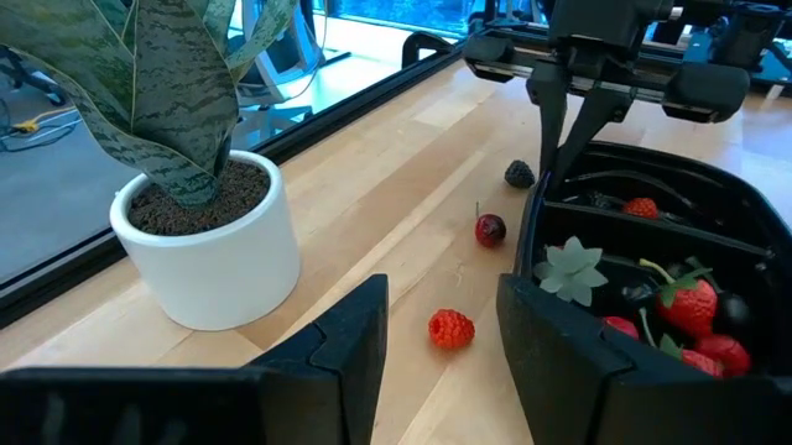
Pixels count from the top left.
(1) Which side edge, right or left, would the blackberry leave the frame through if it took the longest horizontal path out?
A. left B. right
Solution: A.
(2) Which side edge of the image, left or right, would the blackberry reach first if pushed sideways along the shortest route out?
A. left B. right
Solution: B.
